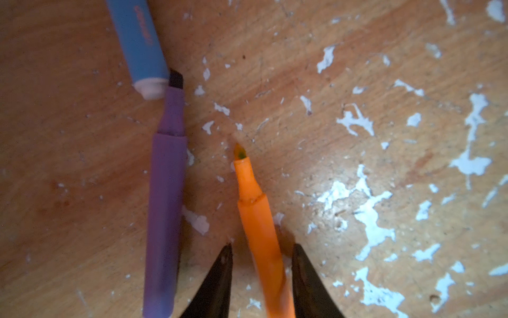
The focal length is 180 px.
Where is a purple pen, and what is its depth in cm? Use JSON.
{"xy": [170, 139], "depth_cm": 8.1}
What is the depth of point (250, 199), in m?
0.084
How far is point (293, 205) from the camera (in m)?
0.095
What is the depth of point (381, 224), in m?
0.094
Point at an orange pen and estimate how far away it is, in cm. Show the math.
Position in the image: (253, 202)
Endpoints: (246, 235), (274, 228)
Size in the image = √((274 - 246)² + (235 - 228)²) = 29 px
Physical size ≈ 1.4 cm
Depth = focal length × physical size / size in the image = 180 × 1.4 / 29 = 8.7 cm
